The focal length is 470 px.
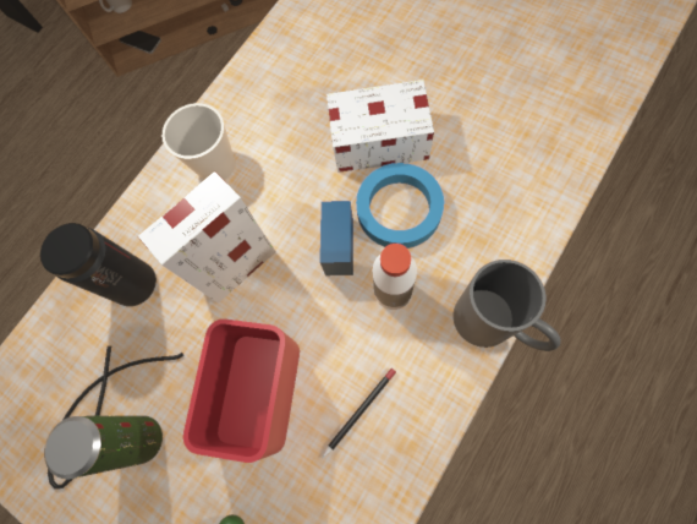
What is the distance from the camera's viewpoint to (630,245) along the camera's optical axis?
1404 millimetres

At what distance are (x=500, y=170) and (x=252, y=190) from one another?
328mm

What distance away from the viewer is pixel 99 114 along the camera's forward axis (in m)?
1.692

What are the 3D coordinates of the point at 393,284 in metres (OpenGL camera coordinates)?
(0.044, -0.023, -0.471)

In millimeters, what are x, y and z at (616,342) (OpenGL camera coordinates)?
(747, -224, -1322)

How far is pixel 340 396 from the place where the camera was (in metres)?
0.537

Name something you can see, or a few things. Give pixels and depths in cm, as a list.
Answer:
- can [100, 445]: 41.4 cm
- pen [360, 411]: 52.3 cm
- mug [503, 305]: 55.2 cm

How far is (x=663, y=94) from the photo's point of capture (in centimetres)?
155.0

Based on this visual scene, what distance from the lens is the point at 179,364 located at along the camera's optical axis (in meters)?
0.561

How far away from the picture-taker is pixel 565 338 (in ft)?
4.377

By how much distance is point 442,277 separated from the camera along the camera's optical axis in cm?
57.2

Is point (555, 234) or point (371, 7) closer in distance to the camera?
point (555, 234)

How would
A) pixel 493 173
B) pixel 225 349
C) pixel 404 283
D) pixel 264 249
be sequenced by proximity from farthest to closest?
pixel 493 173, pixel 264 249, pixel 225 349, pixel 404 283

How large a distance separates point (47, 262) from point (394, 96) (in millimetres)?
431

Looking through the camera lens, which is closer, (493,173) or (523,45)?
(493,173)

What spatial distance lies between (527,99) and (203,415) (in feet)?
1.869

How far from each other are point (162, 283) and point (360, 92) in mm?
350

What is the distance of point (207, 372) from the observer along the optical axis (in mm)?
482
